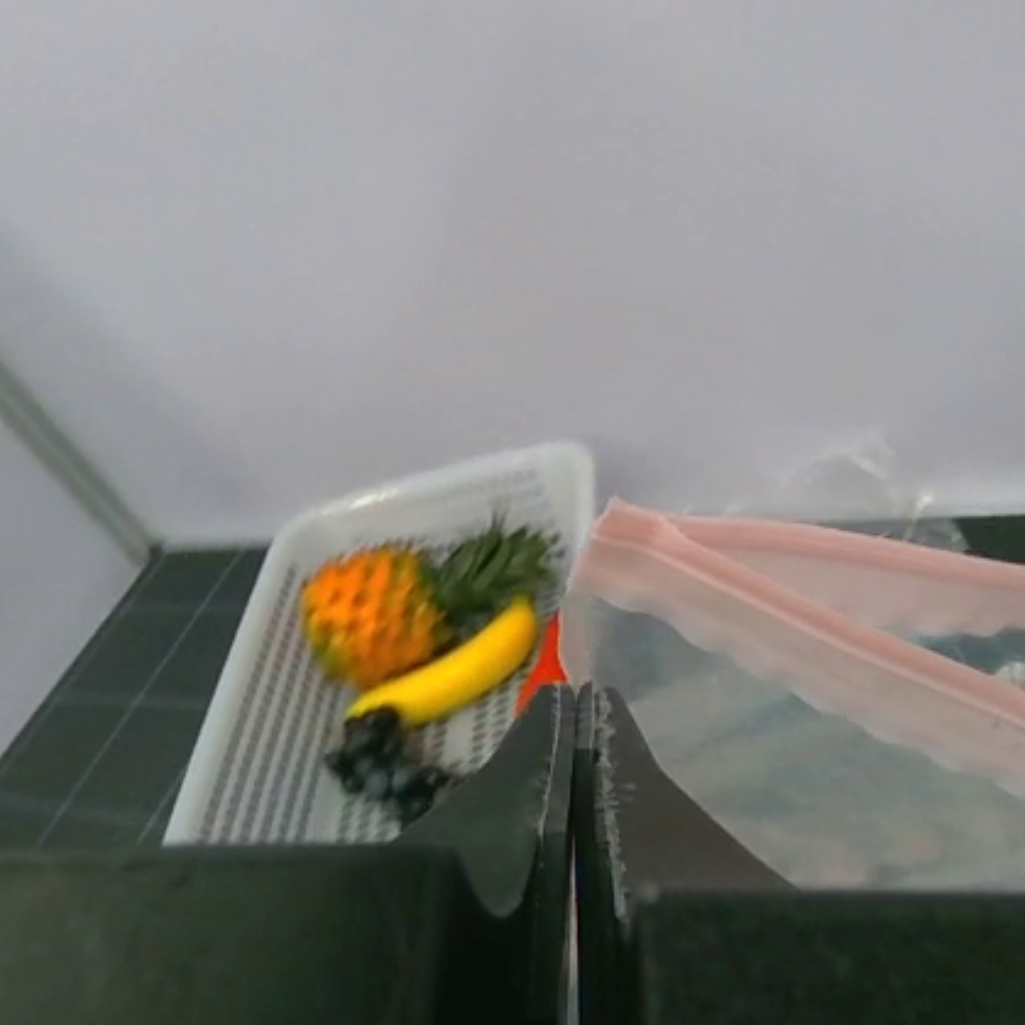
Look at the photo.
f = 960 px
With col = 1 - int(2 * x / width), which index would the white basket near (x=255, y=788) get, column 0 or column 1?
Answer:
Column 1.
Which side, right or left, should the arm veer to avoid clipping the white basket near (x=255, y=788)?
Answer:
Right.
